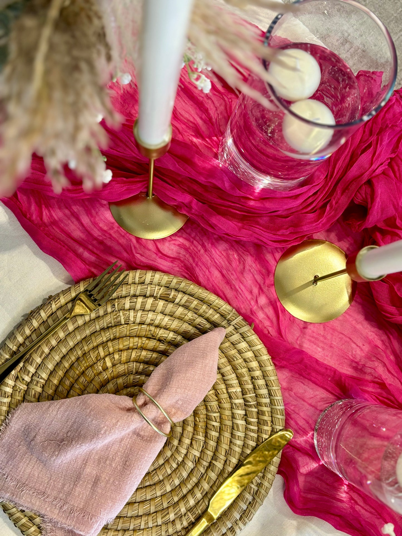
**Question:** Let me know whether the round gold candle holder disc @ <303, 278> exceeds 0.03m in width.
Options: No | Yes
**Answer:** Yes

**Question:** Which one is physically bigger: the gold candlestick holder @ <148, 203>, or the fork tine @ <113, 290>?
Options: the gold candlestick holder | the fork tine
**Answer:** the gold candlestick holder

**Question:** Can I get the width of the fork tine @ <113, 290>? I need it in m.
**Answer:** 0.003m

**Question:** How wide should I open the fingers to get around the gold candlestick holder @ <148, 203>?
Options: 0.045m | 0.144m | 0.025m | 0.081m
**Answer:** 0.081m

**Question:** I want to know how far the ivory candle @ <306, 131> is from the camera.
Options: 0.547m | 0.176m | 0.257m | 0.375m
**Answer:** 0.547m

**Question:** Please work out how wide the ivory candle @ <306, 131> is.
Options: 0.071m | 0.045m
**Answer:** 0.045m

